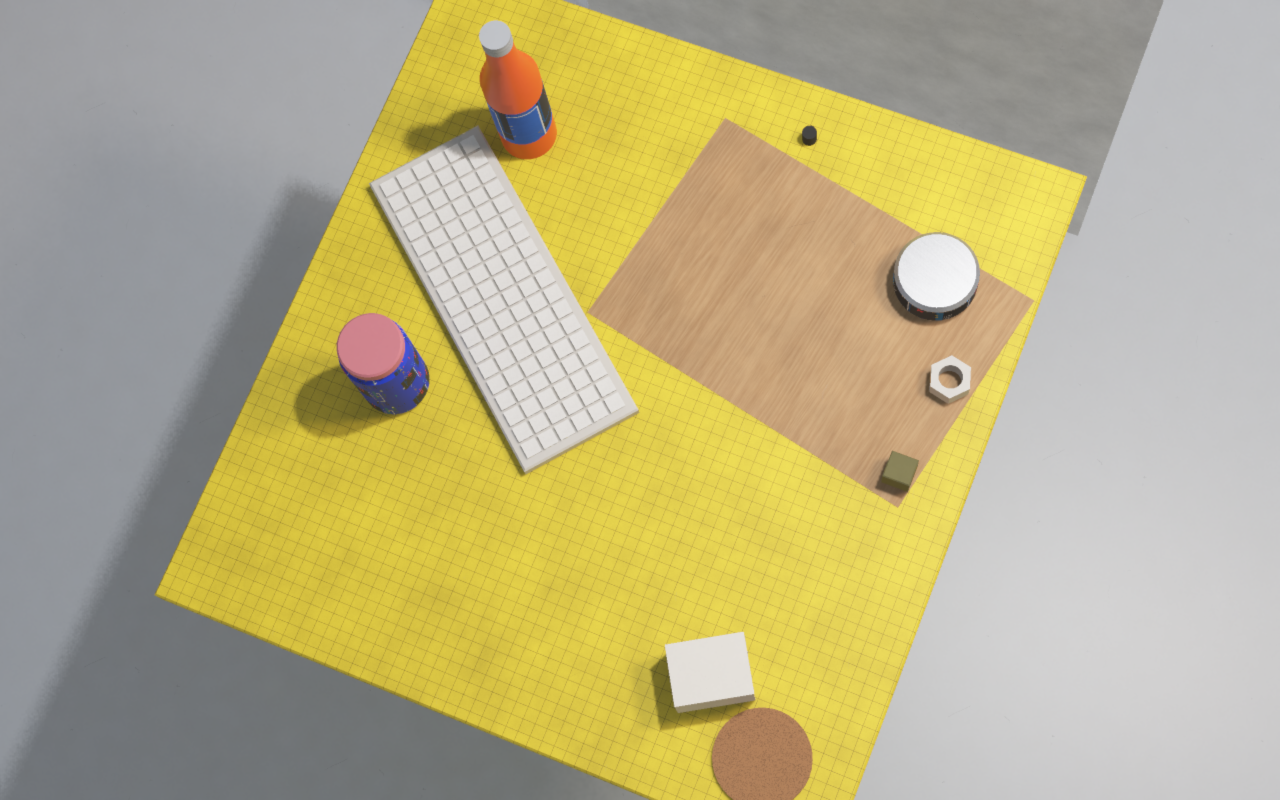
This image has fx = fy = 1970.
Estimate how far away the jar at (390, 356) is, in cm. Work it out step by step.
Physical size ≈ 6.9 cm
Opposite edges: (355, 385), (410, 341)
Apparent size = √((410 - 355)² + (385 - 341)²) = 70 px
Depth = focal length × physical size / apparent size = 1970 × 6.9 / 70 = 194.2 cm
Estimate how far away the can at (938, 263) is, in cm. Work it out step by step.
Physical size ≈ 8.9 cm
Opposite edges: (929, 319), (943, 233)
Apparent size = √((943 - 929)² + (319 - 233)²) = 87 px
Depth = focal length × physical size / apparent size = 1970 × 8.9 / 87 = 201.5 cm
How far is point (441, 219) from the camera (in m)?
2.049
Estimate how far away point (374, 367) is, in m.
1.890
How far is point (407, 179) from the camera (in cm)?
206.4
